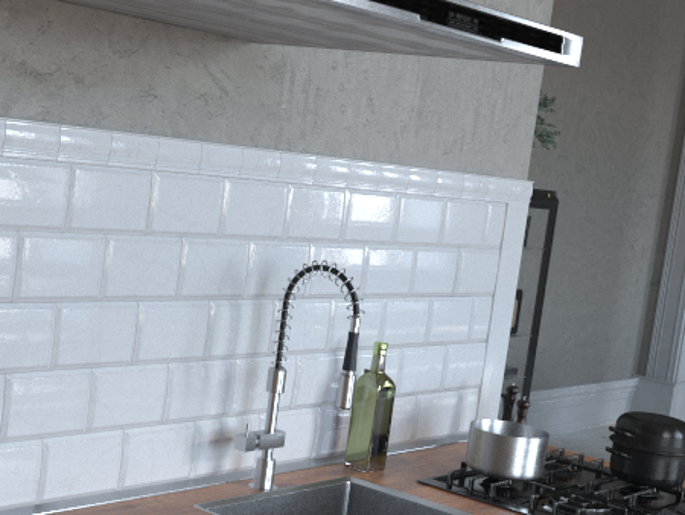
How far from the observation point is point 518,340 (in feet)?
21.0

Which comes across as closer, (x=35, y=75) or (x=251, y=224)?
(x=35, y=75)

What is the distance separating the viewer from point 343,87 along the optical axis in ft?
9.48

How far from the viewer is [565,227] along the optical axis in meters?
7.88

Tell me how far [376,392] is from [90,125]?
0.89 meters

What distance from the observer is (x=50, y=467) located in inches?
92.0

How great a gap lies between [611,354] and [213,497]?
21.0 ft

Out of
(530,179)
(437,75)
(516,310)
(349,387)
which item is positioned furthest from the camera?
(530,179)

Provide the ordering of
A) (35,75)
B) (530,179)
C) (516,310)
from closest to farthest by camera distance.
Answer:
(35,75)
(516,310)
(530,179)

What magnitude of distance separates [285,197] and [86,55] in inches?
22.1

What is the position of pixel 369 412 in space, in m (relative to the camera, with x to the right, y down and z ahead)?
(0.06, 0.33, 2.89)

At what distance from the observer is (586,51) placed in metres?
7.75

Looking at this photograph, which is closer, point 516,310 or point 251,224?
point 251,224

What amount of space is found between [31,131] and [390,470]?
1176 mm

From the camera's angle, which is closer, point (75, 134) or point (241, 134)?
point (75, 134)

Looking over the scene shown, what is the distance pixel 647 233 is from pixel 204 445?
6547 millimetres

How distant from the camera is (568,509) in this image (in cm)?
275

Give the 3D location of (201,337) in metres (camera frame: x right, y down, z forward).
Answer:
(-0.27, 0.15, 2.59)

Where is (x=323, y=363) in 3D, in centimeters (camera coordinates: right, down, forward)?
(-4, 23, 291)

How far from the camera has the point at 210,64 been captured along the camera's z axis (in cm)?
256

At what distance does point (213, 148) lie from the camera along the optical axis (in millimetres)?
2543

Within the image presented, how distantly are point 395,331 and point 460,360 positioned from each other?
0.31 metres

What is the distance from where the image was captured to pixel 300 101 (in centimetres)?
279
